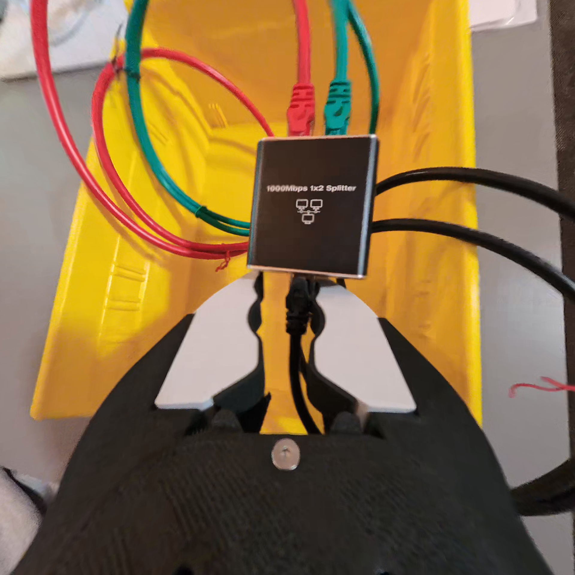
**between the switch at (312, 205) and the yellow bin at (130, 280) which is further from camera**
The yellow bin, I'd say.

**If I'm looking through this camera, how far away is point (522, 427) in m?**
Point (522, 427) sits about 0.170 m away.

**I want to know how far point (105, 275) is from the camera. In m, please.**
It's 0.159 m away.

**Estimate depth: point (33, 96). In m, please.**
I'd estimate 0.327 m.

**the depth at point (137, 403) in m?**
Somewhere near 0.063 m.

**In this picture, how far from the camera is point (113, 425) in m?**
About 0.058 m.

